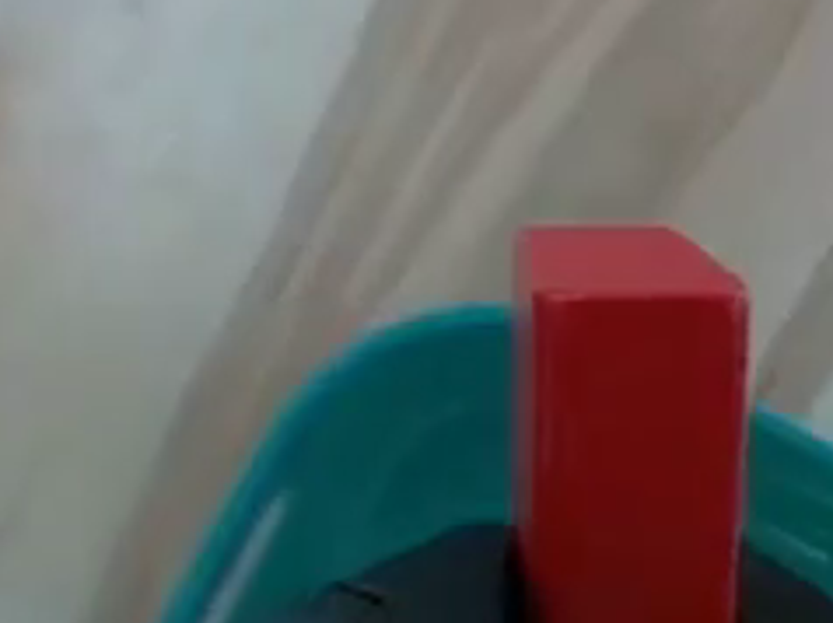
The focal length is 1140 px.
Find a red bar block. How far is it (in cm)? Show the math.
Position in the image: (624, 512)
Endpoints: (524, 611), (737, 616)
Span in the image = sqrt((737 - 524)^2 + (616 - 611)^2) = 213 px
Actual span: about 1.5 cm
Distance = focal length * actual span / span in the image = 1140 * 1.5 / 213 = 8.0 cm
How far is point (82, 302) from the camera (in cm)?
18.7
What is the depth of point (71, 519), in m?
0.189
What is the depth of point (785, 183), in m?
0.192
